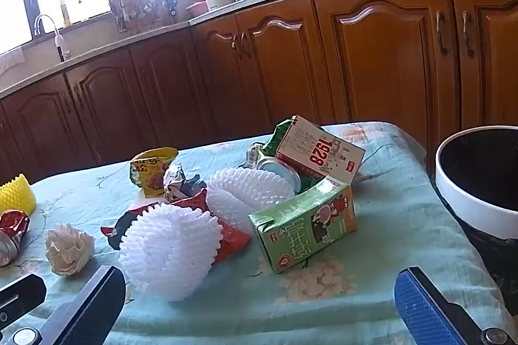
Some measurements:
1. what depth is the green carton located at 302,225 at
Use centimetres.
25.3
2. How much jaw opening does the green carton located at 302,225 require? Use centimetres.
5.1
